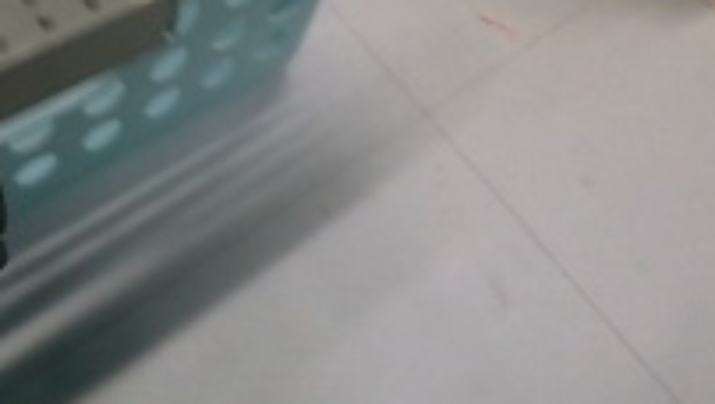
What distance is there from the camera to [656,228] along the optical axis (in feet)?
0.696

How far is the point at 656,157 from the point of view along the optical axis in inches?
8.79

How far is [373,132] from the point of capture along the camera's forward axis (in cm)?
20.1

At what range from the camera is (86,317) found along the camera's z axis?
162 mm

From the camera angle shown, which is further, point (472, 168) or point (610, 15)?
point (610, 15)

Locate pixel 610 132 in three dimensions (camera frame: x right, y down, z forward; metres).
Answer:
(0.072, -0.020, 0.222)

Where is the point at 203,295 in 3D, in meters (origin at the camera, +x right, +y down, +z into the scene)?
(-0.034, 0.021, 0.171)

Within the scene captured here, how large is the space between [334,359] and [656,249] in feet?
0.311

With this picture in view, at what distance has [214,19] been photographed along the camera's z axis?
0.144 metres

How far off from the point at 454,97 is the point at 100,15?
0.132 m

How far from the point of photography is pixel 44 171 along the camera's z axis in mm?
154

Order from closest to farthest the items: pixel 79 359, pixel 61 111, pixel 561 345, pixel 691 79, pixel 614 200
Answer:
pixel 61 111, pixel 79 359, pixel 561 345, pixel 614 200, pixel 691 79

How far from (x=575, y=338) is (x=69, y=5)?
144mm

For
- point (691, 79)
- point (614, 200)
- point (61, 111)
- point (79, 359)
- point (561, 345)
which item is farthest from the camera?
point (691, 79)

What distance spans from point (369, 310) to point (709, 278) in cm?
9.6

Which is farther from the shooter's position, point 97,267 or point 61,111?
point 97,267

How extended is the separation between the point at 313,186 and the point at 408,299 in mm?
36

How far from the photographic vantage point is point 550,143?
0.705 feet

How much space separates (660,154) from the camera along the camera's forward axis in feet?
0.735

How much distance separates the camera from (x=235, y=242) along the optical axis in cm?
17.8

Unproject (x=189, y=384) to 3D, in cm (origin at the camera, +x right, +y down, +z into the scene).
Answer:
(-3.5, 3.8, 16.3)

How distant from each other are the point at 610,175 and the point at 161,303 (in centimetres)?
12.6

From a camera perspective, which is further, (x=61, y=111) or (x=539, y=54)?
(x=539, y=54)
